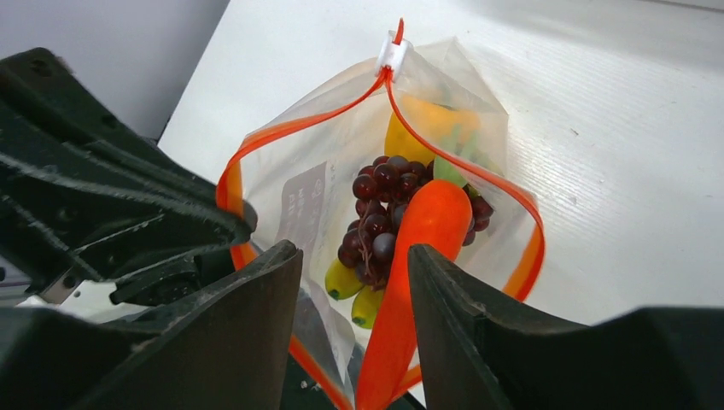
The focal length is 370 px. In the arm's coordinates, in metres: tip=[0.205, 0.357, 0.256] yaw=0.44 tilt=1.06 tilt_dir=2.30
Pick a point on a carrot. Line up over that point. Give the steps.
Carrot: at (438, 213)
Spot straight below the gripper: (466, 248)
Offset right in the image ≈ 0.012 m, ignoring height (the point only appears left of the landing spot because of the viewpoint)
Offset up in the image ≈ 0.021 m
Image right, in the arm's axes = (cos(yaw), sin(yaw)) = (cos(0.44), sin(0.44)) = (0.905, 0.426)
Image up, in the arm's axes = (-sin(yaw), cos(yaw)) = (-0.426, 0.905)
Move = offset right × image right + offset up × image up = 0.012 × (0.905, 0.426) + 0.021 × (-0.426, 0.905) = (0.002, 0.024) m
Goal = tip + move = (0.205, 0.357) + (0.002, 0.024) = (0.207, 0.381) m
Length of the move = √(0.002² + 0.024²) = 0.024 m
Lined up already (within 0.02 m)? 0.024 ≥ 0.02, so no
